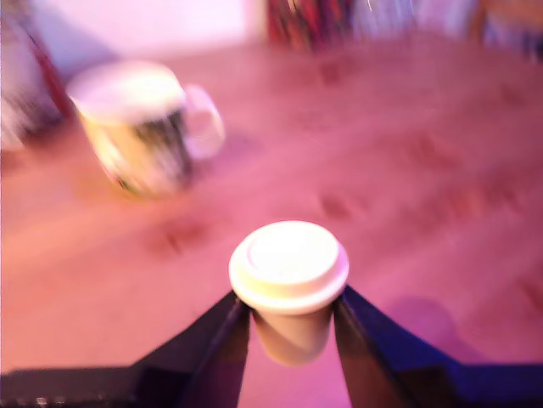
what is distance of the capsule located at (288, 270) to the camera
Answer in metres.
Estimated at 0.105 metres.
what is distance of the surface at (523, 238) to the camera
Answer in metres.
Estimated at 0.300 metres.
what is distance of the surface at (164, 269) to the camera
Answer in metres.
Estimated at 0.277 metres.
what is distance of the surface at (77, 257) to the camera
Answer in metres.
Estimated at 0.287 metres.
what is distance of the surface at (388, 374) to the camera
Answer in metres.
Estimated at 0.074 metres.
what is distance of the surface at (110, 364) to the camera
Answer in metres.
Estimated at 0.223 metres.
